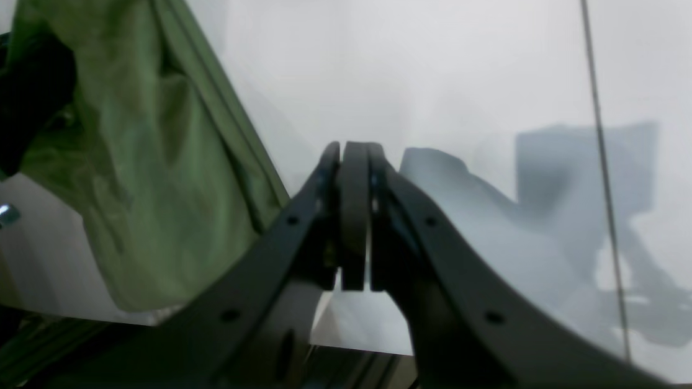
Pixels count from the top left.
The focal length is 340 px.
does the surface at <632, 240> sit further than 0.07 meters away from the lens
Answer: Yes.
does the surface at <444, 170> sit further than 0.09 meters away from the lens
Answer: Yes.
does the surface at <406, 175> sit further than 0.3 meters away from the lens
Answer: No.
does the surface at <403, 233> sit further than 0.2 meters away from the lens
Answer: No.
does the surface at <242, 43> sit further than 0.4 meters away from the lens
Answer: No.
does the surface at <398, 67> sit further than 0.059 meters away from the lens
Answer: Yes.
